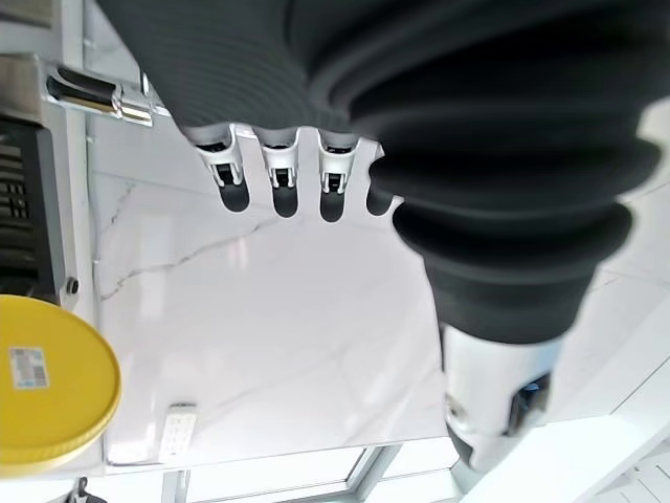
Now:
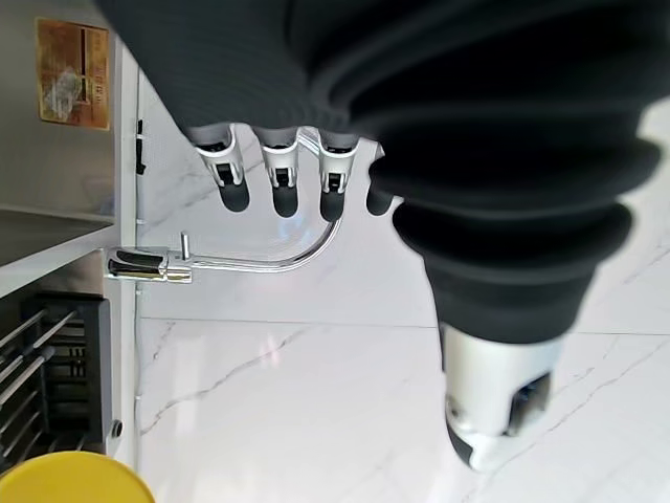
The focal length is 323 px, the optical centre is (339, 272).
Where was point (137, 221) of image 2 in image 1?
[85, 41]
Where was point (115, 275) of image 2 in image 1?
[57, 99]
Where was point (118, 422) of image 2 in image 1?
[73, 280]
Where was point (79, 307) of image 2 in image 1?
[11, 131]
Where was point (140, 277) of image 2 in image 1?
[90, 107]
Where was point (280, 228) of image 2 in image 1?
hidden
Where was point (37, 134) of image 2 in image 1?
out of view
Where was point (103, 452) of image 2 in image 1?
[57, 303]
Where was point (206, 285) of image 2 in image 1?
[172, 145]
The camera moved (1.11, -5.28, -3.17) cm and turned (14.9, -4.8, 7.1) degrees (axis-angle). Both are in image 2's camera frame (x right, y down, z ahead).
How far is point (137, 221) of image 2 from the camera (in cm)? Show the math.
Same point in image 1: (85, 41)
Lens distortion: small
With the camera's turn undone = (85, 41) rotated by (-14.9, 4.8, -7.1) degrees = (135, 183)
Disparity in y = 183 − 221 = -38 px
Pixels from centre = 183 − 272 = -89 px
Depth = (focal length × move down − pixels from centre × move ahead) ÷ disparity = (323 × (-5.28) − (-89) × (-3.17)) ÷ (-38) = (-1705.44 − 282.13) ÷ (-38) = -1987.57 ÷ (-38) = 52.3 cm
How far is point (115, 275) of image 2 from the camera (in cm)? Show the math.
Same point in image 1: (57, 99)
Lens distortion: small
With the camera's turn undone = (57, 99) rotated by (-14.9, 4.8, -7.1) degrees = (110, 231)
Disparity in y = 231 − 275 = -44 px
Pixels from centre = 231 − 272 = -41 px
Depth = (focal length × move down − pixels from centre × move ahead) ÷ disparity = (323 × (-5.28) − (-41) × (-3.17)) ÷ (-44) = (-1705.44 − 129.97) ÷ (-44) = -1835.41 ÷ (-44) = 41.7 cm
